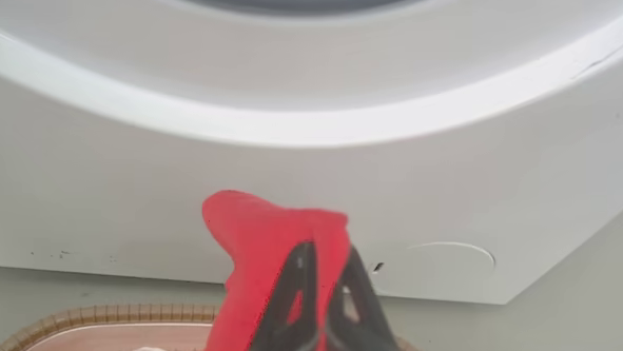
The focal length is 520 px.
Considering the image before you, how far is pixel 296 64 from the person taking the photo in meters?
0.307

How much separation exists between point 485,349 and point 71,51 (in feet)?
1.504

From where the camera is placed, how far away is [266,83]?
1.036ft

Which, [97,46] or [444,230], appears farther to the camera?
[444,230]

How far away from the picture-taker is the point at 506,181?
35.9 cm

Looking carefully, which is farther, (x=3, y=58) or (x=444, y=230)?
(x=444, y=230)

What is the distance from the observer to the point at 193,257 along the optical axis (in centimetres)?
44.4

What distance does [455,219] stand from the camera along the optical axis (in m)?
0.396

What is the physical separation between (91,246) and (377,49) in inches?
11.29

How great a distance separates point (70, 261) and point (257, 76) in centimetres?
26.3

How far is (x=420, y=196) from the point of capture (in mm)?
370

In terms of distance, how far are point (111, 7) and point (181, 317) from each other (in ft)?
0.617

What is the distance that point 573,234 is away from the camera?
41.7 cm

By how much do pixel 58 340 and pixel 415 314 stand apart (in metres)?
0.342

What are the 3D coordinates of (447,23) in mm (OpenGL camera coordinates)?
(73, 82, -285)

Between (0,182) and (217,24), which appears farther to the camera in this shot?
(0,182)

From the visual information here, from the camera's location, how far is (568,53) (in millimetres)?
289

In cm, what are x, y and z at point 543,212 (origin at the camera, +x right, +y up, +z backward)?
(17.8, -2.8, -39.0)

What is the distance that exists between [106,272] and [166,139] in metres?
0.204

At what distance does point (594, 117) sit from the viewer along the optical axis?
307mm

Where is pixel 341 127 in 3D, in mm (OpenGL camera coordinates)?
(19, 30, -328)
